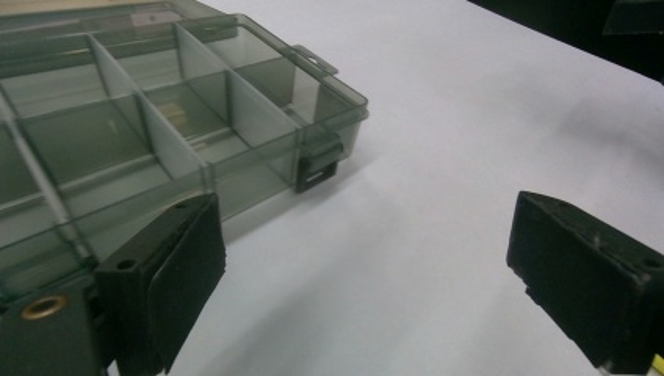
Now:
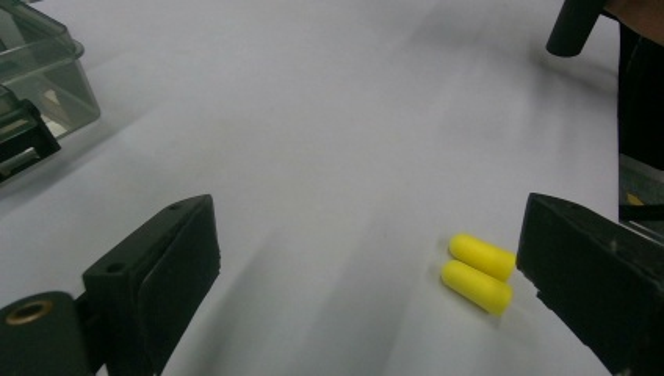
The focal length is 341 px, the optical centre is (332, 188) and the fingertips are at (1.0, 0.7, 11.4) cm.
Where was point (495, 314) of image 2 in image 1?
out of view
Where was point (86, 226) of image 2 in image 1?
[353, 232]
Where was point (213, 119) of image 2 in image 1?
[423, 171]
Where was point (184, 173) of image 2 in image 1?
[409, 207]
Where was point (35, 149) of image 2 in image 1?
[323, 173]
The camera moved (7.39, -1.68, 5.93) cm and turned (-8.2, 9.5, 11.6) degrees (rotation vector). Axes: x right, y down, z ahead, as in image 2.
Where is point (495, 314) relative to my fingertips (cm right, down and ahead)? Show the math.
In image 1: out of view, so can't triangulate
Estimated depth: about 13.1 cm
Right of the camera = (x - centre x) * depth / focal length = (495 - 332) * 13.1 / 341 = 6.3 cm
Down from the camera = (y - centre y) * depth / focal length = (314 - 188) * 13.1 / 341 = 4.8 cm
Offset = (right, down, depth) - fingertips = (6.3, 4.8, 13.1) - (1.0, 0.7, 11.4) = (5.3, 4.1, 1.7) cm
Would closing now pinch that exact spot? no
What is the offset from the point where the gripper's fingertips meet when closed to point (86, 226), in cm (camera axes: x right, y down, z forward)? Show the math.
In image 1: (353, 232)
Lens distortion: small
Without the rotation = (353, 232) rotated by (8.2, -9.5, -11.6) degrees = (300, 184)
Parallax in x = 300 - 86 = 214 px
Pixels from centre = 300 - 332 = -32 px
Depth = (focal length * move right - pixels from centre * move ahead) / parallax = (341 * 7.39 - (-32) * 5.93) / 214 = (2519.99 - (-189.76)) / 214 = 2709.75 / 214 = 12.7 cm
Right of the camera = (x - centre x) * depth / focal length = (86 - 332) * 12.7 / 341 = -9.2 cm
Down from the camera = (y - centre y) * depth / focal length = (226 - 188) * 12.7 / 341 = 1.4 cm
Offset = (right, down, depth) - fingertips = (-9.2, 1.4, 12.7) - (1.0, 0.7, 11.4) = (-10.2, 0.7, 1.3) cm
Would closing now pinch that exact spot? no
